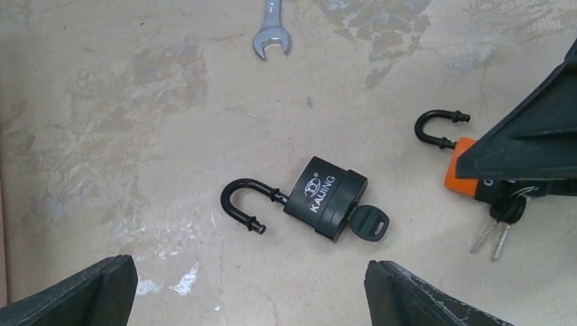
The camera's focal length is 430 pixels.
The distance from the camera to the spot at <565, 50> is 39.2 centimetres.
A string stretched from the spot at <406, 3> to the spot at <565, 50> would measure 14.5 centimetres.
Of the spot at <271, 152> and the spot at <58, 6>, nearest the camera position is the spot at <271, 152>.
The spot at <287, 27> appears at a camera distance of 43.1 centimetres.
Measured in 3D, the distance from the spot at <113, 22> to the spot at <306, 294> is 34.0 centimetres.
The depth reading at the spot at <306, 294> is 33.7 centimetres.
